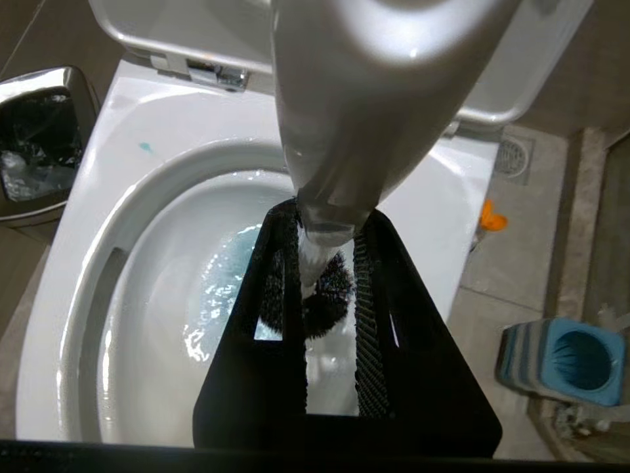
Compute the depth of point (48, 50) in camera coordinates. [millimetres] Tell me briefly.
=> That's 690 millimeters.
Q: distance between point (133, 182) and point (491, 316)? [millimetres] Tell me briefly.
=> ~647 millimeters
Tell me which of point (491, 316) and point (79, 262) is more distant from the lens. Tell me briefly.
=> Point (491, 316) is the more distant one.
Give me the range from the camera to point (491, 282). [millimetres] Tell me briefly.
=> Its depth is about 795 millimeters.
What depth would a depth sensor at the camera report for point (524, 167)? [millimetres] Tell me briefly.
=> Depth: 862 millimeters.
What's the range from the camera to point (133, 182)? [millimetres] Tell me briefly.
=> It's 410 millimeters away.
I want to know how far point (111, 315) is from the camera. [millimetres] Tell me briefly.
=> Its depth is about 432 millimeters.
